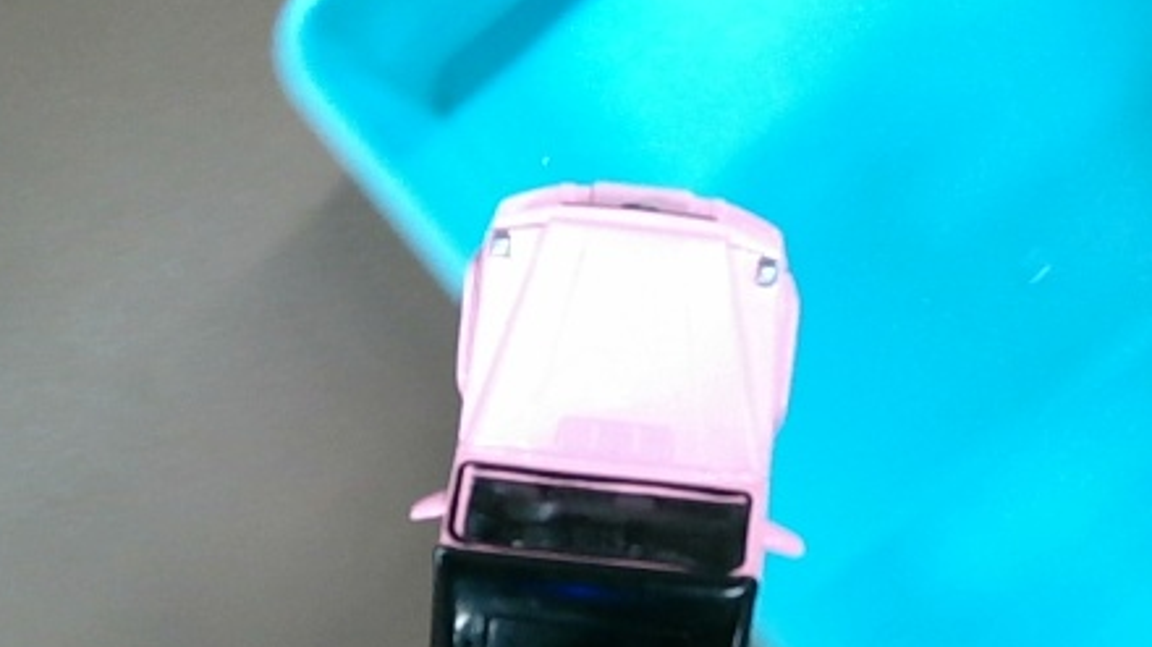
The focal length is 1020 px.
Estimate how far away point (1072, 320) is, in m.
0.291
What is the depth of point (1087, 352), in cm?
29.4
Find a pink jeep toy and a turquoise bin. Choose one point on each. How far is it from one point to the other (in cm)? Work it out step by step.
Pink jeep toy: pixel (627, 310), depth ≈ 14.5 cm
Turquoise bin: pixel (1093, 95), depth ≈ 27.6 cm
Difference in the image plane ≈ 14.6 cm
Depth difference = 27.6 - 14.5 = 13.1 cm
Straight-line distance = √(difference in the image plane² + depth difference²) = √(14.6² + 13.1²) = 19.6 cm
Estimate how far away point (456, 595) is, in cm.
13.9
